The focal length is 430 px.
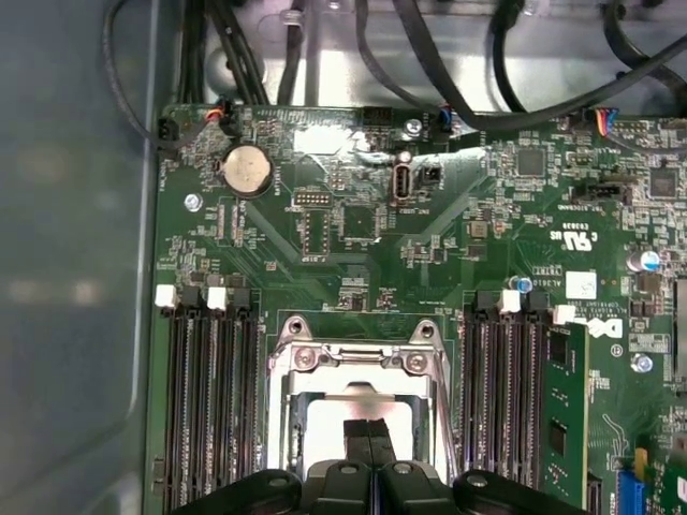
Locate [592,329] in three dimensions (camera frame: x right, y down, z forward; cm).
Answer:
(10.8, 2.9, 18.2)

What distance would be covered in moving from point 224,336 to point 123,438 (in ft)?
0.180

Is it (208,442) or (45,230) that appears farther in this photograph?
(208,442)

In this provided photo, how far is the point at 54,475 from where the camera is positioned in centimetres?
12.7

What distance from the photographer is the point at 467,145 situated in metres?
0.185

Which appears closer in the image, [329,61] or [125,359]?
[125,359]

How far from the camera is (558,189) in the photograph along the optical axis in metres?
0.184

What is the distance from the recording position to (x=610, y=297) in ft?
0.597

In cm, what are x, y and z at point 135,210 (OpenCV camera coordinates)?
(-8.4, -2.1, 17.3)

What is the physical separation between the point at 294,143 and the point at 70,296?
0.105 meters

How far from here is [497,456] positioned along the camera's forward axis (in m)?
0.177

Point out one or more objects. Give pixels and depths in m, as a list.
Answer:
- cpu (316, 428): 0.170 m

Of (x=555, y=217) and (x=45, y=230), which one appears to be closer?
(x=45, y=230)

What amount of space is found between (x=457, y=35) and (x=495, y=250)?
0.105 m

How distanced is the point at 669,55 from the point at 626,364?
0.127m

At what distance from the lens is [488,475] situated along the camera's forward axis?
106 millimetres

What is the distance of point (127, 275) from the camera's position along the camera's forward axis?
0.550 ft

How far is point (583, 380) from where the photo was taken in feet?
0.490
